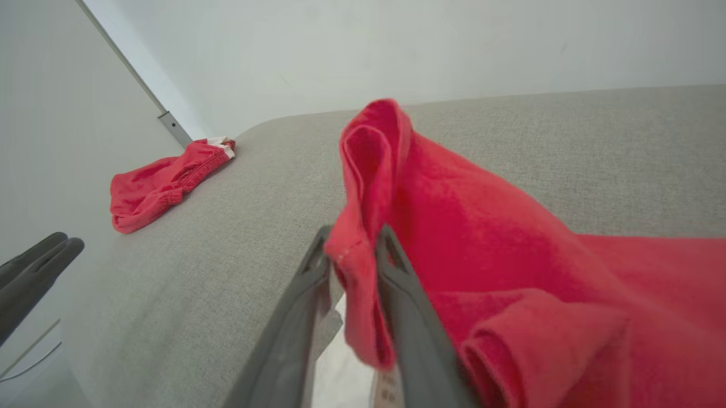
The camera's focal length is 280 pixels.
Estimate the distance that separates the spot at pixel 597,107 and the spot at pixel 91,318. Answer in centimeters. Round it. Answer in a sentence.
The Euclidean distance from the spot at pixel 597,107 to the spot at pixel 91,318 measures 57 centimeters.
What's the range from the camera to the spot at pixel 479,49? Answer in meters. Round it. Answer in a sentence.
The estimated depth of the spot at pixel 479,49 from the camera is 0.46 meters.
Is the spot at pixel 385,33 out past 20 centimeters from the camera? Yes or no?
yes
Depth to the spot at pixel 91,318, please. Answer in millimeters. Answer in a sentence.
The spot at pixel 91,318 appears at a camera distance of 307 millimeters.
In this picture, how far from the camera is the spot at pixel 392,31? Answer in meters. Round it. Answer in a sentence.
Measured from the camera, the spot at pixel 392,31 is 0.52 meters away.
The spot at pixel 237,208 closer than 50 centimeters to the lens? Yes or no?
yes
